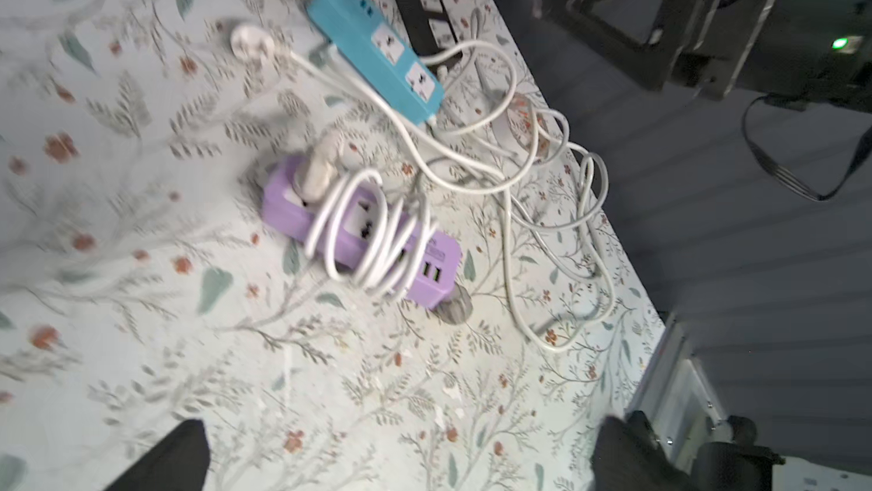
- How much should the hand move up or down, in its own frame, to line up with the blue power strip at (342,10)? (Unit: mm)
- Shift 82 mm up.
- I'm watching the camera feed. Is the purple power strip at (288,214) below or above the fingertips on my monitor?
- In the camera image, the purple power strip at (288,214) is above the fingertips.
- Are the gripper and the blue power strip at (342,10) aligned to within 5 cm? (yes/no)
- No.
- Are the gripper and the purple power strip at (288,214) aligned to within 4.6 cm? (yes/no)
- No.
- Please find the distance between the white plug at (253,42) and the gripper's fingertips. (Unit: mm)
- approx 323 mm
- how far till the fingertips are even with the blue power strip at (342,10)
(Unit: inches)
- About 14 in, forward only.
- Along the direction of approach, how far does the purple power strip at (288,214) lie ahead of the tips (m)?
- Approx. 0.20 m.
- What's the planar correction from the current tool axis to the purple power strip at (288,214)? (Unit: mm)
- You'd move 81 mm left and 42 mm down.
